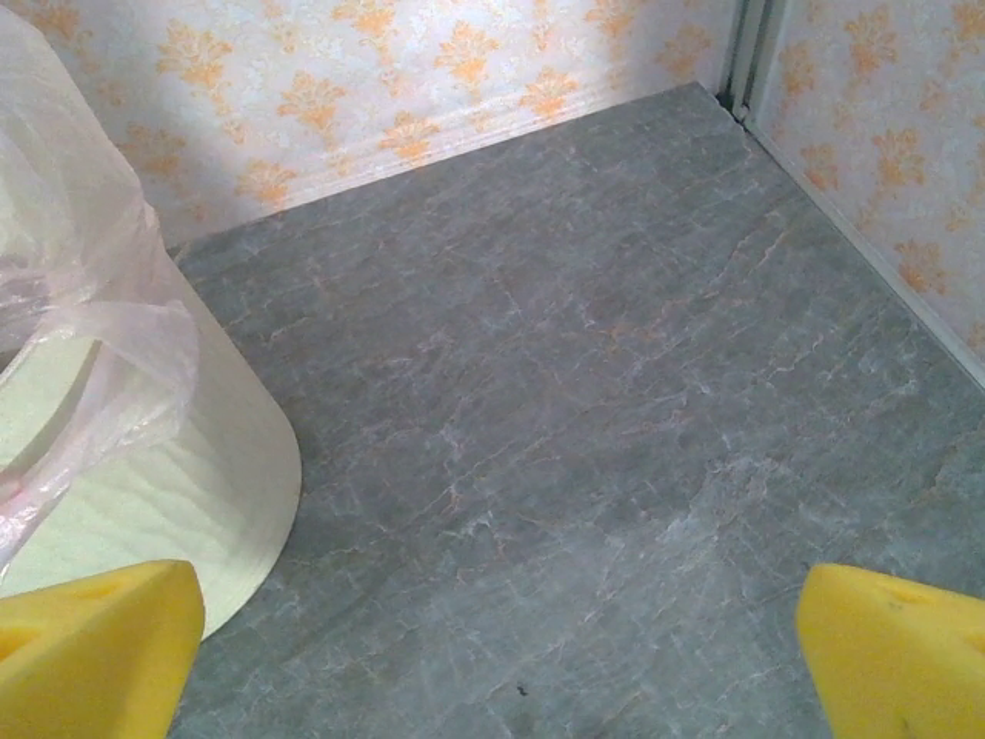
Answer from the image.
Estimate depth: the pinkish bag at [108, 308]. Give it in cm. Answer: 22.1 cm
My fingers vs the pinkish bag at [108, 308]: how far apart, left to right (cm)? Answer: left: 14.5 cm
